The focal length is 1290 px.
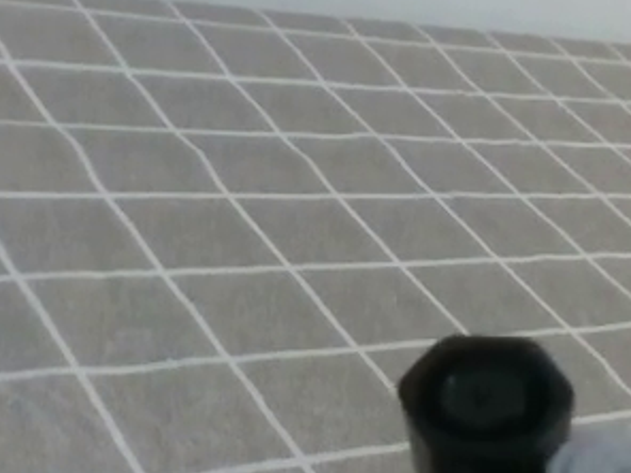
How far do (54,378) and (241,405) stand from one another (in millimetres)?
54

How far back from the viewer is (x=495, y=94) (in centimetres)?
62.5

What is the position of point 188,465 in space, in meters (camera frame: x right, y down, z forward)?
(-0.034, 0.061, 0.341)

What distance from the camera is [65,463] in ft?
1.069

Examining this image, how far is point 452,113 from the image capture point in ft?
1.915

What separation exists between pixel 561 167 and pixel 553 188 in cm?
2.6

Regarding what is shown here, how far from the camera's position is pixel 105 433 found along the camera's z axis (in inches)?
13.43

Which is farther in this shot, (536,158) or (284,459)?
(536,158)

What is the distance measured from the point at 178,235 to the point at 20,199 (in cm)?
5.3

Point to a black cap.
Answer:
(487, 448)

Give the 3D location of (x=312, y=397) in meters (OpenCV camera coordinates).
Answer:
(-0.001, 0.047, 0.380)

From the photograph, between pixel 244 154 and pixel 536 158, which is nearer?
pixel 244 154

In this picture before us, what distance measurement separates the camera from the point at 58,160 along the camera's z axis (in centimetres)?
44.8

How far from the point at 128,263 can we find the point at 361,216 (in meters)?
0.101

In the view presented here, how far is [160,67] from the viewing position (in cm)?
52.2

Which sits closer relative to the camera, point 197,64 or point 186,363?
point 186,363

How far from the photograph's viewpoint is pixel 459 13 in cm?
67.5

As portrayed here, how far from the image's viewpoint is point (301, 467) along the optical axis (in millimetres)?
354
